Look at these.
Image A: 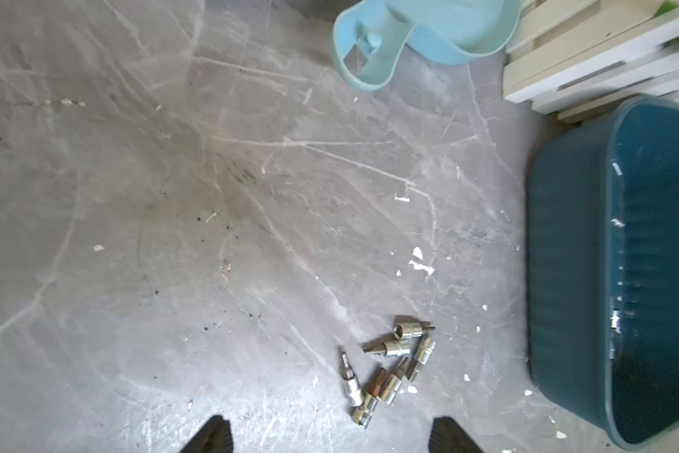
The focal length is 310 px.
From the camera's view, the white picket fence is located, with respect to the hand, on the right.
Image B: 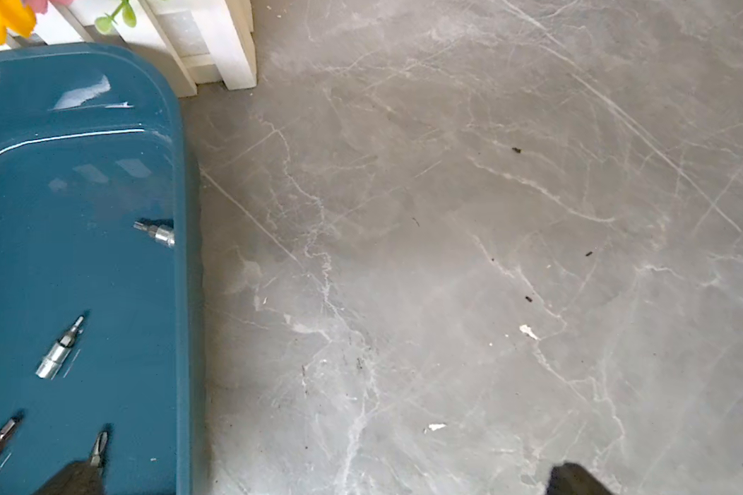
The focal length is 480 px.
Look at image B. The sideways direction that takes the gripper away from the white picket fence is right.
